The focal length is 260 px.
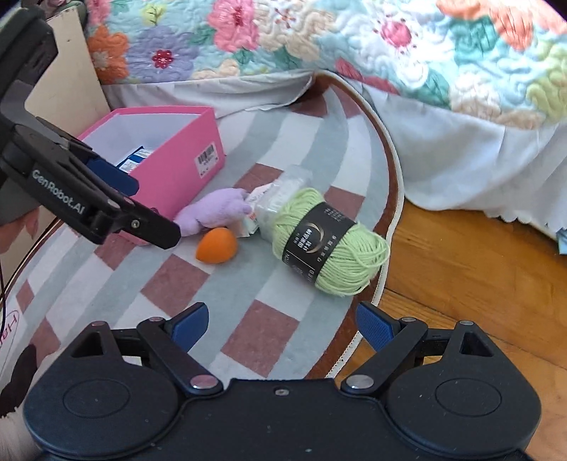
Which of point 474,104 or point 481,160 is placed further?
point 481,160

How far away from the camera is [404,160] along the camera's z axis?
13.46 inches

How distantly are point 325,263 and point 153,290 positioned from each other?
0.685 feet

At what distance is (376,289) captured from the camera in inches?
11.03

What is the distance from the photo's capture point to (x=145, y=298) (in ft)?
0.95

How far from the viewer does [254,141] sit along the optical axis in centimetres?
46.2

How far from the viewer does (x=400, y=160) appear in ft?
1.13

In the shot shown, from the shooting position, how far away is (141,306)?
28.3 cm

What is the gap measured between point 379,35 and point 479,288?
0.35m

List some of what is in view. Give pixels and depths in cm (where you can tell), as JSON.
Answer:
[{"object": "green yarn ball", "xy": [325, 248], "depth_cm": 24.2}, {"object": "cardboard panel", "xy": [67, 85]}, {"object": "purple plush toy", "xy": [212, 211], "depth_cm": 30.0}, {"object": "floral quilt", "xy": [318, 39], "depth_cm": 28.2}, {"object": "clear wrapped packet", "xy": [280, 198]}, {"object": "pink box", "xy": [184, 155], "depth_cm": 32.8}]

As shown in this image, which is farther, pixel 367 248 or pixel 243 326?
pixel 243 326

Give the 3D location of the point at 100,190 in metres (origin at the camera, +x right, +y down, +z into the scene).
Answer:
(-0.091, -0.028, 0.108)

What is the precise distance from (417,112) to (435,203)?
0.14 meters

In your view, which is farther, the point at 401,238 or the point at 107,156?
the point at 107,156

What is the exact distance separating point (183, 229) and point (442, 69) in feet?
1.24

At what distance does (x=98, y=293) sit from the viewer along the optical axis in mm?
295

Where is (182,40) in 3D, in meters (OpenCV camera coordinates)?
(-0.198, -0.413, 0.383)

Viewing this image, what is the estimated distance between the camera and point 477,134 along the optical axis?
23.7 centimetres
